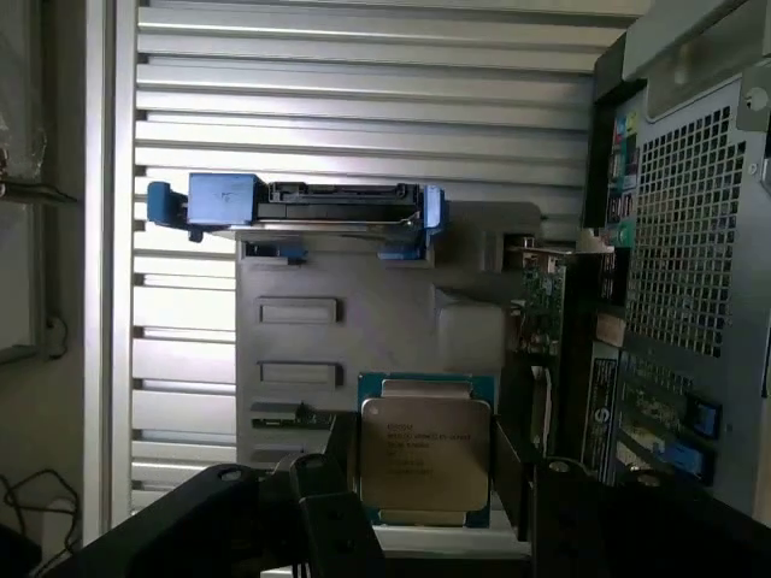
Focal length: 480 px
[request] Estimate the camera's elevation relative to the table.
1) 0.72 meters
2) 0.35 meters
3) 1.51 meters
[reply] 2) 0.35 meters
